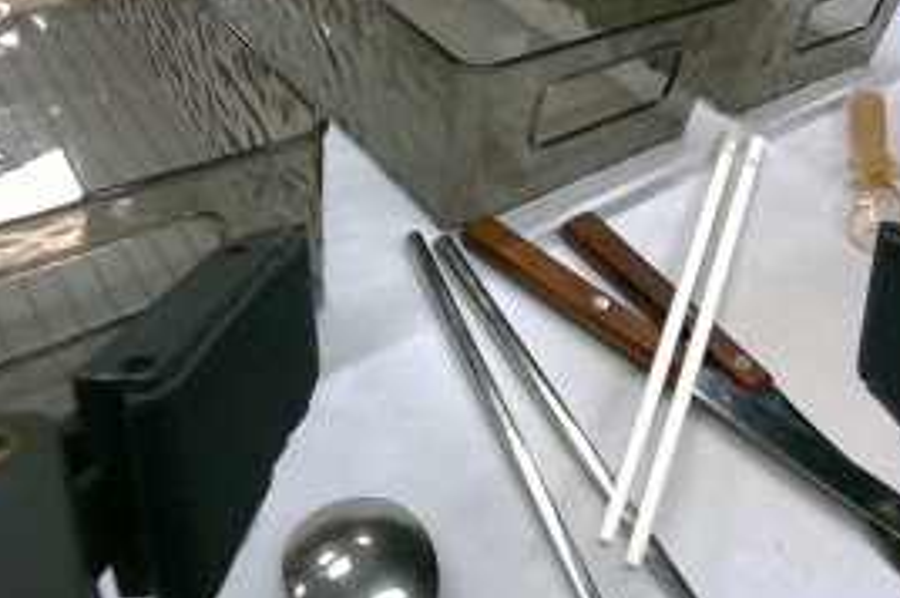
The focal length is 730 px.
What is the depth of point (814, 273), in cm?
30.7
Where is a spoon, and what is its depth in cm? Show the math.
Location: (357, 556)
Opposite edges: (283, 556), (434, 556)
Size in pixels = 434 - 283 = 151 px
True size ≈ 3.8 cm
Distance from the camera = focal length · true size / size in pixels = 730 · 3.8 / 151 = 18.4 cm
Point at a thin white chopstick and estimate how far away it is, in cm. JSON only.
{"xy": [666, 354], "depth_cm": 24.5}
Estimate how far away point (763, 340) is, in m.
0.272
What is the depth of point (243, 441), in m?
0.072
